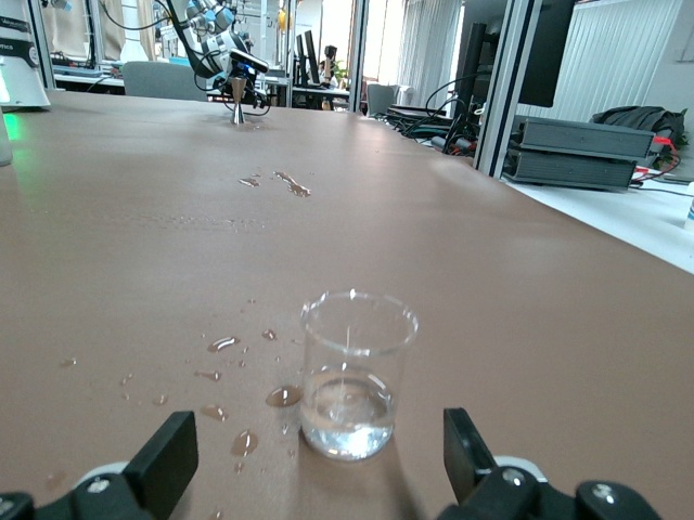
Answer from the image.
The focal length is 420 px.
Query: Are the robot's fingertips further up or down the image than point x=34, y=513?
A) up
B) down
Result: A
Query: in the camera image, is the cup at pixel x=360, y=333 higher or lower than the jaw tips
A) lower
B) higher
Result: B
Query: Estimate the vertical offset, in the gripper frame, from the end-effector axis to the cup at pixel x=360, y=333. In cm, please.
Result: Up 1.2 cm.
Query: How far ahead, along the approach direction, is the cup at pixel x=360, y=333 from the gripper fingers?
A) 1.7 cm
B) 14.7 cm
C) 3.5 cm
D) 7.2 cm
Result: D
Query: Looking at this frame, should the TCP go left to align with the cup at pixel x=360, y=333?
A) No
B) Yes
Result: A
